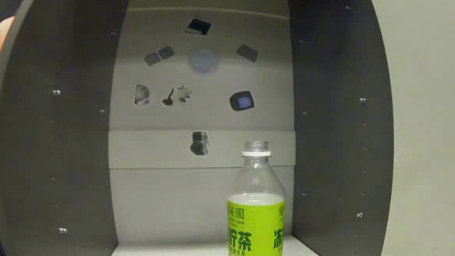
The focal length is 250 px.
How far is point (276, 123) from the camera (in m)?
0.487
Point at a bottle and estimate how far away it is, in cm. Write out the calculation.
Pixel: (255, 201)
Endpoints: (228, 220), (283, 220)
Span in pixels = 283 - 228 = 55 px
Real span ≈ 5.8 cm
Depth = focal length · real span / span in pixels = 250 · 5.8 / 55 = 26.4 cm
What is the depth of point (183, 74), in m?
0.441
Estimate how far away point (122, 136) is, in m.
0.414
